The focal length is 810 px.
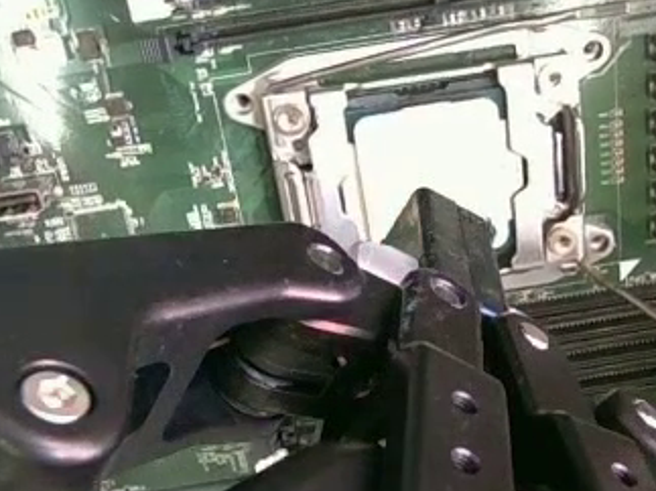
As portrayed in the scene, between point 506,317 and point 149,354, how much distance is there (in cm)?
6.5

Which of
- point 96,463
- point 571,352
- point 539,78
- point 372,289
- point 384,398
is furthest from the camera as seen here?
point 571,352

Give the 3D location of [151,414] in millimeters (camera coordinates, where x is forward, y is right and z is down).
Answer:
(98, -21, 21)

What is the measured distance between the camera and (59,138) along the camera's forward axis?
0.728 feet

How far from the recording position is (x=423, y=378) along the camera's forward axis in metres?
0.097

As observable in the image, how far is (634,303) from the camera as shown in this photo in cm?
23.8

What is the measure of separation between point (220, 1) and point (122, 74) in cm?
3.3

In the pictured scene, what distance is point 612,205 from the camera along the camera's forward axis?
0.231 m

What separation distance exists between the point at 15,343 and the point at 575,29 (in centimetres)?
17.8

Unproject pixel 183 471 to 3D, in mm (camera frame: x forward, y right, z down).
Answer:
(263, -47, 74)

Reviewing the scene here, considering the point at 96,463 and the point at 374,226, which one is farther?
the point at 374,226

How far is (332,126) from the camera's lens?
8.42 inches

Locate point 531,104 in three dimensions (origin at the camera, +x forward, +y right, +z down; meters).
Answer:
(0.212, 0.054, -0.037)

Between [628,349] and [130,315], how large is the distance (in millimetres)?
198

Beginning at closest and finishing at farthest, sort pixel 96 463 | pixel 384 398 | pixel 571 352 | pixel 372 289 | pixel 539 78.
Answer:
pixel 96 463
pixel 384 398
pixel 372 289
pixel 539 78
pixel 571 352

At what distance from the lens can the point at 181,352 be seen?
0.098 meters

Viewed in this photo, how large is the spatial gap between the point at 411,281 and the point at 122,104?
11.9 centimetres

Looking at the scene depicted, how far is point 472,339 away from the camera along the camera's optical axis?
0.387 feet

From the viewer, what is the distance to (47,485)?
0.070m

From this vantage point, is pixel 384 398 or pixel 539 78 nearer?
pixel 384 398

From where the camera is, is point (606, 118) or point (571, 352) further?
point (571, 352)

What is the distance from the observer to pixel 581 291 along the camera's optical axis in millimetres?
241

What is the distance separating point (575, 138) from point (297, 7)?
82 mm
